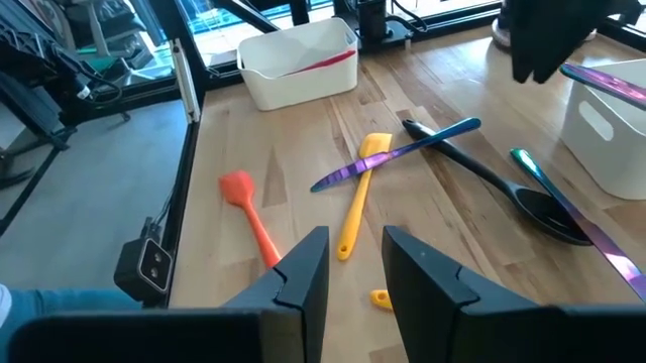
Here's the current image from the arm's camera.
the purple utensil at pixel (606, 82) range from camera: 34.1 centimetres
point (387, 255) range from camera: 9.8 centimetres
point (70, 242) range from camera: 155.4 centimetres
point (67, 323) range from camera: 3.3 centimetres
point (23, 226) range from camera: 170.7 centimetres
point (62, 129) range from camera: 242.0 centimetres
